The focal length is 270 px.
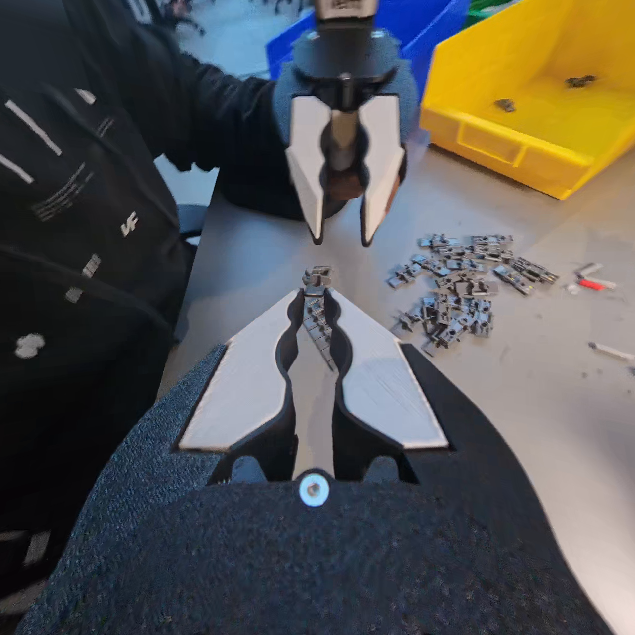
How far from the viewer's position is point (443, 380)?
81mm

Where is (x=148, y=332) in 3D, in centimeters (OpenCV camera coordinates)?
(-15.8, 1.4, 24.9)

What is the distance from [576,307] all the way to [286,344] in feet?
0.90

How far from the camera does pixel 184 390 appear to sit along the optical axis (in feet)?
0.25

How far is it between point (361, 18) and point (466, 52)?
241 millimetres

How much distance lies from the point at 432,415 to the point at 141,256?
29.3cm

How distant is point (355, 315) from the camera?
111 millimetres

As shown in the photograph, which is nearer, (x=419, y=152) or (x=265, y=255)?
(x=265, y=255)

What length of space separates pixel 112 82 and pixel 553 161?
17.90 inches

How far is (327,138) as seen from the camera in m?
0.18

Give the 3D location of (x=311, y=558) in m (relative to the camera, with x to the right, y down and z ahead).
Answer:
(-0.001, 0.039, 0.043)

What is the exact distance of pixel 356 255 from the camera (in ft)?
0.98

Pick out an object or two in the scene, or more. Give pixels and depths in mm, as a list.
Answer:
- blue bin (422, 34): 323 mm
- yellow bin (515, 148): 285 mm
- small grey track link (317, 280): 153 mm
- grey table (529, 403): 202 mm

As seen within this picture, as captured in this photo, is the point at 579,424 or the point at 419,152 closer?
the point at 579,424

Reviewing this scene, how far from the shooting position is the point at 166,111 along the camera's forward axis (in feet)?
1.06

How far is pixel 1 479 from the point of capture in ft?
0.65

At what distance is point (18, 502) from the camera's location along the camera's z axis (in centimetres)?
21.7

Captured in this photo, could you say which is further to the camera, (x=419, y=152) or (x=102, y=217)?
(x=419, y=152)
